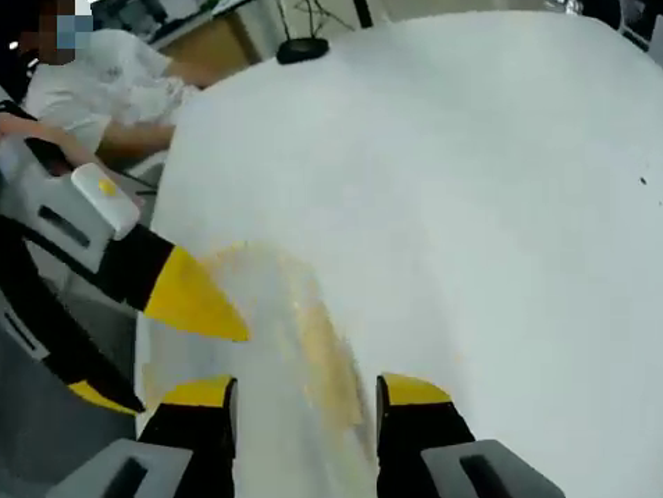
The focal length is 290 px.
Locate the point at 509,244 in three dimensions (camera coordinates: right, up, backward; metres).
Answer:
(0.144, 0.003, -0.206)

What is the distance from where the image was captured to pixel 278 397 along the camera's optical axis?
0.196m

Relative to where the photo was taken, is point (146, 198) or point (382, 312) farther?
point (146, 198)

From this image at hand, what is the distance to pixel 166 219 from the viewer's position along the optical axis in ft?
1.063

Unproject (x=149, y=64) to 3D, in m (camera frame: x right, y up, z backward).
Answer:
(-0.539, 0.561, -0.635)

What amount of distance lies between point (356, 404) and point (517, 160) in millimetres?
259

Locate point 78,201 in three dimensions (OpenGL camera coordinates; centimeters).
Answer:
(-8.9, 1.6, -7.5)

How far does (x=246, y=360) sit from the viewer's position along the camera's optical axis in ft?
0.708

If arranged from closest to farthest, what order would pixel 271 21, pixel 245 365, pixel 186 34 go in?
1. pixel 245 365
2. pixel 186 34
3. pixel 271 21

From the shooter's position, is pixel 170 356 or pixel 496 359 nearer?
pixel 496 359

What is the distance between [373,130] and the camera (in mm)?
304

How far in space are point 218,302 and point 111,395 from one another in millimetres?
106

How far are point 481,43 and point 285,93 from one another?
0.346 m

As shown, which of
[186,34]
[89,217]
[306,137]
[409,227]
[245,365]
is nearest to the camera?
[89,217]

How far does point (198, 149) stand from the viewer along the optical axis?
1.246ft

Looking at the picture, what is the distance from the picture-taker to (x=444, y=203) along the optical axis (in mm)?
239

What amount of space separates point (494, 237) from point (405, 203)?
8.2 cm

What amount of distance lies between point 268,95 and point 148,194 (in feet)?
0.773

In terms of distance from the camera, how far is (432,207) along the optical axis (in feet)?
0.785

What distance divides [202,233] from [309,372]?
0.615ft

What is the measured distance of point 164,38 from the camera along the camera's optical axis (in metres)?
1.328

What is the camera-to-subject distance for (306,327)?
0.716 ft
